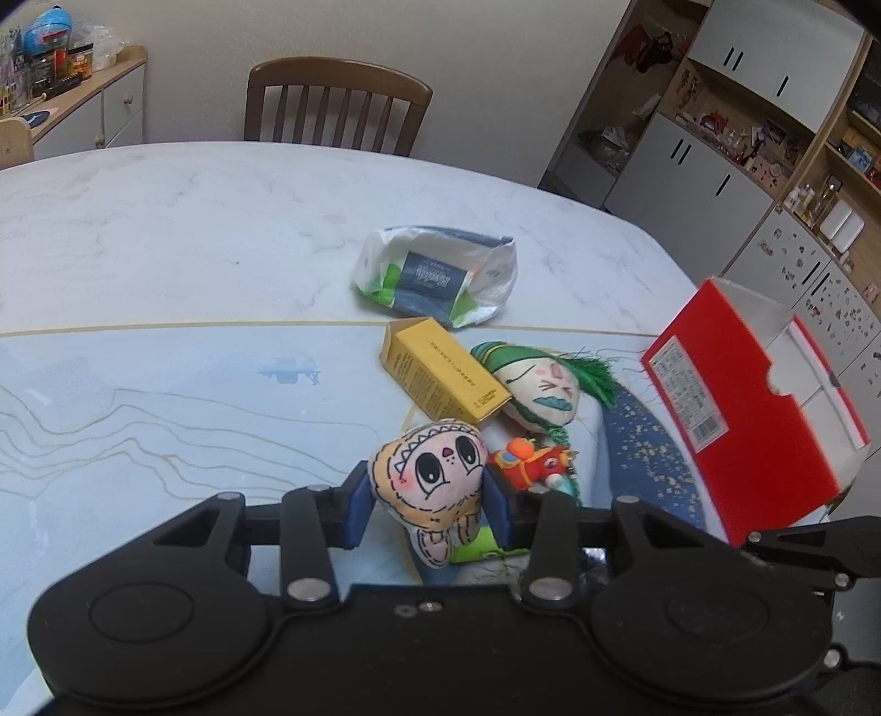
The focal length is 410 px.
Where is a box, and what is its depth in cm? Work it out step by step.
Location: (439, 374)
Endpoints: (388, 324), (484, 419)
Size in the image = √((484 − 388)² + (419 − 324)²) = 135 px
True size ≈ 7.7 cm
Depth = focal length × true size / size in the image = 410 × 7.7 / 135 = 23.4 cm
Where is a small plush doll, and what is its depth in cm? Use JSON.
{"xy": [427, 476], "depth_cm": 13.8}
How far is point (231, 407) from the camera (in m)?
0.204
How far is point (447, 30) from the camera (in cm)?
80.6
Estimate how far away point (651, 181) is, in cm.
203.8
